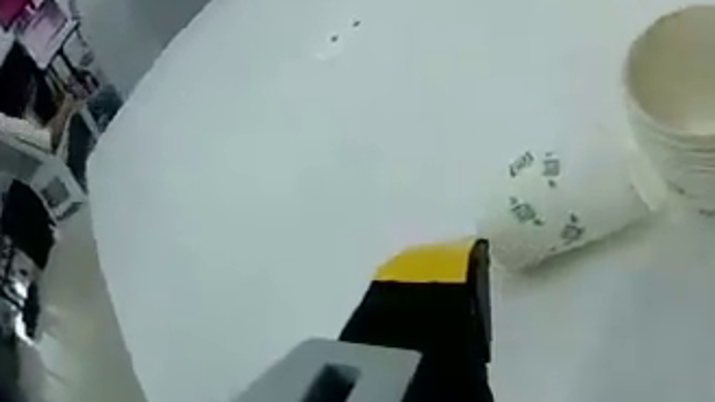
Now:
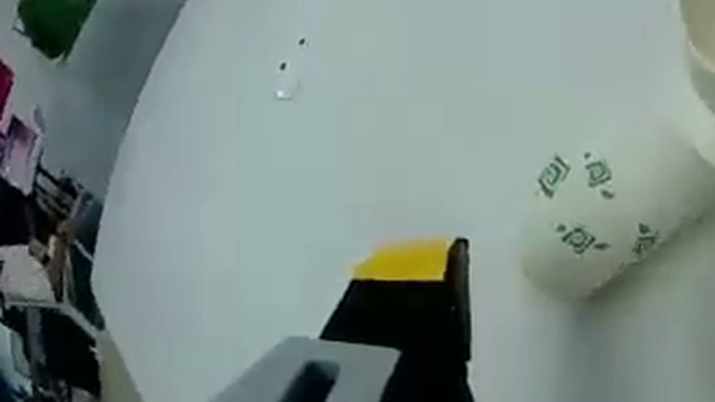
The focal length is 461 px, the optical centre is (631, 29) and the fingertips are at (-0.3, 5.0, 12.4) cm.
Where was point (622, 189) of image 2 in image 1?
[565, 183]
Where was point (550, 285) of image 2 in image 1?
[492, 245]
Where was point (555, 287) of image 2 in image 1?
[495, 248]
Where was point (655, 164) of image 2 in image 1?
[593, 172]
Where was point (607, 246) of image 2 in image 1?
[542, 224]
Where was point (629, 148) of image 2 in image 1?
[579, 154]
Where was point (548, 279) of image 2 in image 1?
[492, 239]
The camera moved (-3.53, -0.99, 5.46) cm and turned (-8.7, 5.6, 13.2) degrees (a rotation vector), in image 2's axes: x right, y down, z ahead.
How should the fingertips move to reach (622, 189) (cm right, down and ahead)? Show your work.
Same point in image 1: (565, 183)
Lens distortion: small
Corrected for the turn = (565, 183) rotated by (8.7, -5.6, -13.2) degrees = (551, 126)
Shift in x = 551 - 622 = -71 px
Pixels from centre = 551 - 631 = -80 px
Depth = (focal length · move right - pixels from centre · move ahead) / shift = (461 · (-3.53) - (-80) · 5.46) / (-71) = (-1627.33 - (-436.8)) / (-71) = -1190.53 / (-71) = 16.8 cm
Right of the camera ≈ -0.3 cm
Down from the camera ≈ 6.1 cm
From the fingertips = (right, down, depth) - fingertips = (-0.3, 6.1, 16.8) - (-0.3, 5.0, 12.4) = (0.0, 1.1, 4.4) cm
Would closing now pinch that exact spot? no
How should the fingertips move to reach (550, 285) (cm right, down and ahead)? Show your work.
Same point in image 1: (492, 245)
Lens distortion: large, but it mostly cancels out here
Corrected for the turn = (492, 245) rotated by (8.7, -5.6, -13.2) degrees = (496, 200)
Shift in y = 200 - 285 = -85 px
Pixels from centre = 200 - 29 = 171 px
Depth = (focal length · move down - pixels from centre · move ahead) / shift = (461 · (-0.99) - 171 · 5.46) / (-85) = (-456.39 - 933.66) / (-85) = -1390.05 / (-85) = 16.4 cm
Right of the camera ≈ -3.3 cm
Down from the camera ≈ 10.4 cm
From the fingertips = (right, down, depth) - fingertips = (-3.3, 10.4, 16.4) - (-0.3, 5.0, 12.4) = (-3.0, 5.4, 4.0) cm
Would closing now pinch that exact spot? no
